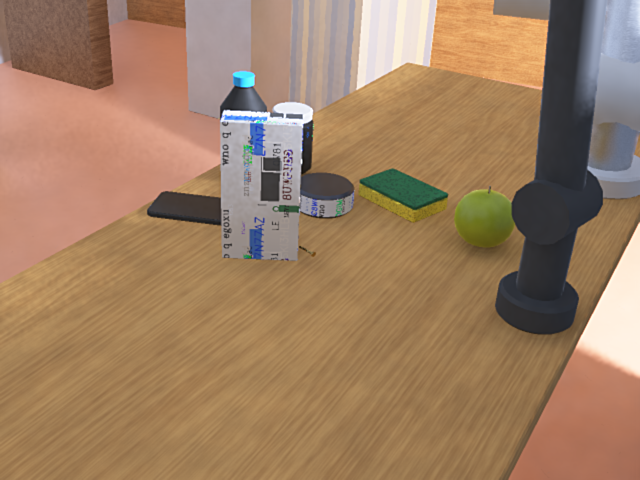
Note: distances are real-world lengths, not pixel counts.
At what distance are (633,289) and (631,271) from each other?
10.1 centimetres

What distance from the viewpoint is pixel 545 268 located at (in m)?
0.860

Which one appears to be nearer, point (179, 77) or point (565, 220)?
point (565, 220)

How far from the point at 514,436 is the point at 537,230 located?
8.66 inches

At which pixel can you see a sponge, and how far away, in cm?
[403,195], 111.8 cm

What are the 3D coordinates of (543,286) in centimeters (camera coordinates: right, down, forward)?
(24.4, 5.1, 87.0)

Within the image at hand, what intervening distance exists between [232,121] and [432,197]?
0.340 m

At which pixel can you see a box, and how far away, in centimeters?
(260, 184), 94.5 centimeters

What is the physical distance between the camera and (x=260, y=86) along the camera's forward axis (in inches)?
121.31

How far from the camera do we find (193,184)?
117.6 centimetres

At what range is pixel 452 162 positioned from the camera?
4.250ft

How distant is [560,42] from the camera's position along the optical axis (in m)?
0.761

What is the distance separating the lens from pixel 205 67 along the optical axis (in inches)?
121.84

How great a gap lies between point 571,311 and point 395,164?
1.556 feet

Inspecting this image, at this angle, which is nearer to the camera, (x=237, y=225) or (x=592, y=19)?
(x=592, y=19)

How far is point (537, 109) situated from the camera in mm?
1545

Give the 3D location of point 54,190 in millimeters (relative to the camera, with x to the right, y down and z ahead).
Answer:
(-848, -158, 2543)

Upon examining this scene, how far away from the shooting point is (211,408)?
0.751m

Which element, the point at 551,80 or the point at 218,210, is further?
the point at 218,210
